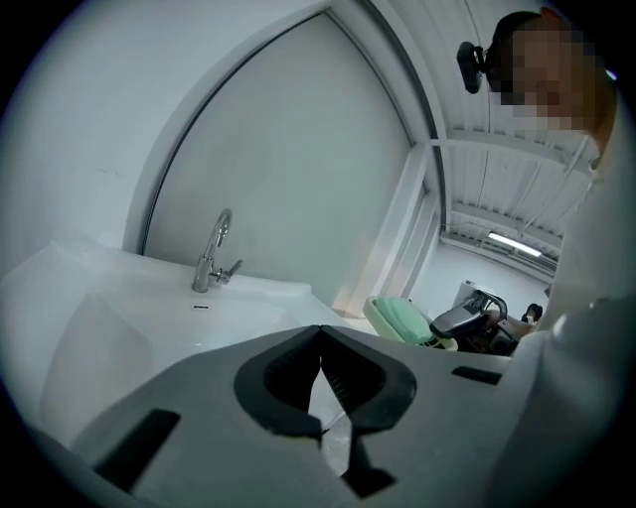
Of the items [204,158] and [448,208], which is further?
[448,208]

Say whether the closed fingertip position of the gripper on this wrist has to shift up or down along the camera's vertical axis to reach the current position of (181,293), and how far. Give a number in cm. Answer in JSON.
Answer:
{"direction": "down", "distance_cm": 5.7}

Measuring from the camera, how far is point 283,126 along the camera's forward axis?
1.792ft

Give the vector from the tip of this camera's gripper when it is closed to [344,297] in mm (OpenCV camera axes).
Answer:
(223, 343, 1201)

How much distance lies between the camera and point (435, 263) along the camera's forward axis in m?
3.146

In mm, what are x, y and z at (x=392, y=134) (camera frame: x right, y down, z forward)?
(651, -1062, 1044)

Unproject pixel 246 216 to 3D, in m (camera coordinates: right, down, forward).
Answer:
(-0.306, -0.157, 0.593)

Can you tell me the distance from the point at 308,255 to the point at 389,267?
923mm

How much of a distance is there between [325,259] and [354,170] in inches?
24.75

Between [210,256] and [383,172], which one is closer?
[210,256]

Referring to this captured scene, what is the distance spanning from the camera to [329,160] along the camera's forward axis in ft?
2.488

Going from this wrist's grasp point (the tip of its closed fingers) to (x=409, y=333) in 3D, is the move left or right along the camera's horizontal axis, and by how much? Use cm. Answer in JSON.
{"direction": "right", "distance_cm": 9.3}

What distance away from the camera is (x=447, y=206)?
2.143 metres

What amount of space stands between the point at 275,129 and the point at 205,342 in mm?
849

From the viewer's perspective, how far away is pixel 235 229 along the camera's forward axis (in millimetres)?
579

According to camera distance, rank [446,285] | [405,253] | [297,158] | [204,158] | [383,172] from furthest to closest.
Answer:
[446,285], [405,253], [383,172], [297,158], [204,158]

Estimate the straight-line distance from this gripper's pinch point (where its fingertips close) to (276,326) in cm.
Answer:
49.3

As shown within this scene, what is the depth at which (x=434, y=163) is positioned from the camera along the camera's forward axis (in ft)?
4.788

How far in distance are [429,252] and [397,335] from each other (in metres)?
3.260

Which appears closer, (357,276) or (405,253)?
(357,276)

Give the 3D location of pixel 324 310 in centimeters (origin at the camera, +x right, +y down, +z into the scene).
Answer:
(2.7, 26.6, 67.5)

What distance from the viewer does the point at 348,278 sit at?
1.250m

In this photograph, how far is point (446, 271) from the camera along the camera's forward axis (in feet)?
9.781

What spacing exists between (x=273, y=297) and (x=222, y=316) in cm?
23.7

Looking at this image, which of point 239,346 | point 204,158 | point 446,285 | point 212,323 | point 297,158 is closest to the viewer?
point 239,346

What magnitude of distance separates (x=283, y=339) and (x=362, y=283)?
1428 millimetres

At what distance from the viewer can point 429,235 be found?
2.464 meters
